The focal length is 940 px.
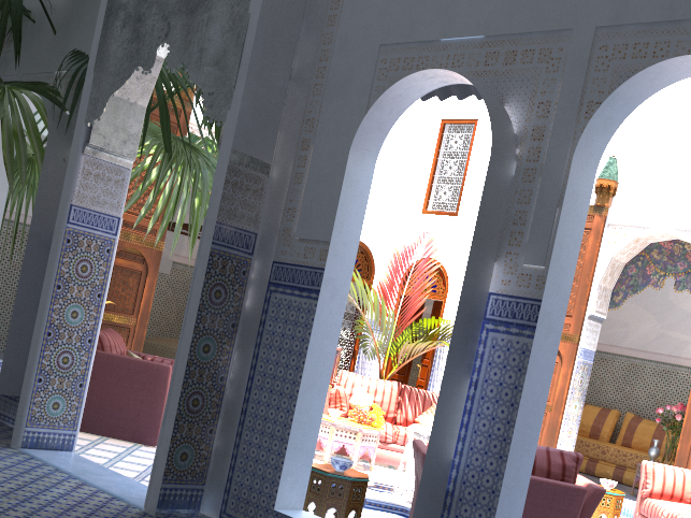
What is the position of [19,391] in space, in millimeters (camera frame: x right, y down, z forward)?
(-1775, 728, 5159)

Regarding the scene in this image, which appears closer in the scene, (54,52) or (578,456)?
(578,456)

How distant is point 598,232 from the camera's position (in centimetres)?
812

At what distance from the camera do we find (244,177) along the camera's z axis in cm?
398

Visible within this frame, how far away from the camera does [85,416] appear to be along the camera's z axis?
5939 millimetres

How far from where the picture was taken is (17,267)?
9.81 m

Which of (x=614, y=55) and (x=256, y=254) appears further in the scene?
(x=256, y=254)

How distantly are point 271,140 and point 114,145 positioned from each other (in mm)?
1052

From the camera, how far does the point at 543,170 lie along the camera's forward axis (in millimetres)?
3105

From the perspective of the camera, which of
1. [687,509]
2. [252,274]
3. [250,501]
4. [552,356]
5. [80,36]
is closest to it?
[552,356]

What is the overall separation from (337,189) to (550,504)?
5.09 feet

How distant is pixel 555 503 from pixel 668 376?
659 centimetres

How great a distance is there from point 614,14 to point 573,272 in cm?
83

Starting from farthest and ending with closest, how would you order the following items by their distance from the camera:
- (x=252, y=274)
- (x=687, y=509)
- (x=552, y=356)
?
(x=687, y=509)
(x=252, y=274)
(x=552, y=356)

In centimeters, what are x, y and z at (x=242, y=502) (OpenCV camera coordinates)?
(-42, 99, 378)

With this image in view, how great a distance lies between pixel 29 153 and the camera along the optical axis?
6.51 m

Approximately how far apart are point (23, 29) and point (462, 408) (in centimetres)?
411

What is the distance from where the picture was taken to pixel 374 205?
30.9ft

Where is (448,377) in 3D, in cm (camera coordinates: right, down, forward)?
(34, 39, 305)

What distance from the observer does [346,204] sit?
3561mm

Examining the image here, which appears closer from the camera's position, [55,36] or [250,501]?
[250,501]

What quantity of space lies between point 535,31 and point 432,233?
5556mm

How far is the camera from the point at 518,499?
112 inches
